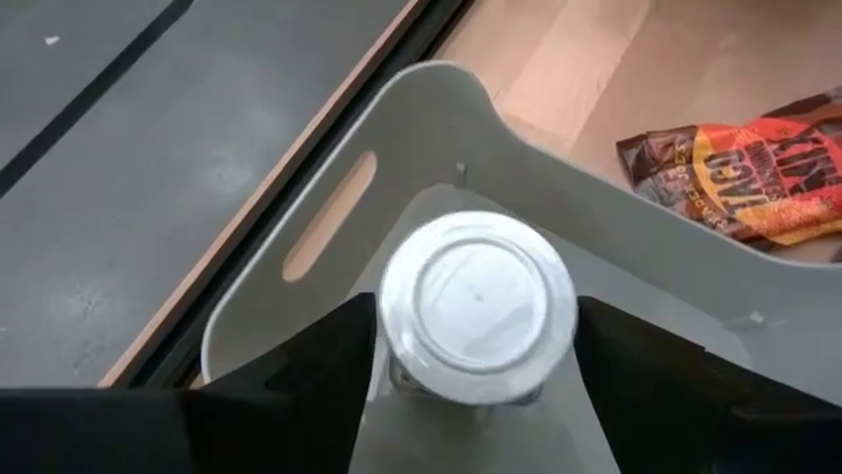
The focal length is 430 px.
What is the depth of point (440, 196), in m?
0.223
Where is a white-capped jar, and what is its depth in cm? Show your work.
Position in the image: (478, 295)
Edge pixels: (379, 307), (575, 307)
Span in pixels = 575 − 379 = 196 px
True span ≈ 4.5 cm
Distance from the camera = focal length × true span / span in pixels = 430 × 4.5 / 196 = 9.9 cm
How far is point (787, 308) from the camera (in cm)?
16.5
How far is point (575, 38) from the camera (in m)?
0.262
